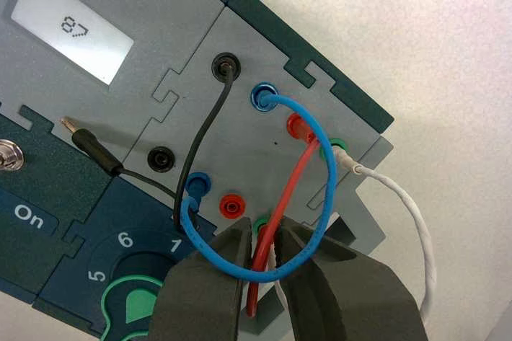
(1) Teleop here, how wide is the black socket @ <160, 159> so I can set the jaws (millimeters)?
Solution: 14
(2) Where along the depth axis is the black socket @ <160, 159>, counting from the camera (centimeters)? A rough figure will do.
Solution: 16
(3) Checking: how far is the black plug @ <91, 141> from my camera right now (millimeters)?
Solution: 142
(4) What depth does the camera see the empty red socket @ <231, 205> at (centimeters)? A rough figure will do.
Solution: 17
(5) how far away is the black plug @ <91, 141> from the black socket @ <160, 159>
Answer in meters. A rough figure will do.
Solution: 0.03
